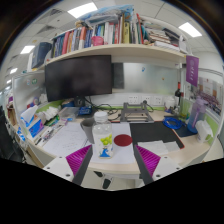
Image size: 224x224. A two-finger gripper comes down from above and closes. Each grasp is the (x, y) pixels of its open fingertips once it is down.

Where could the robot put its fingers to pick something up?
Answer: [[91, 127], [112, 121]]

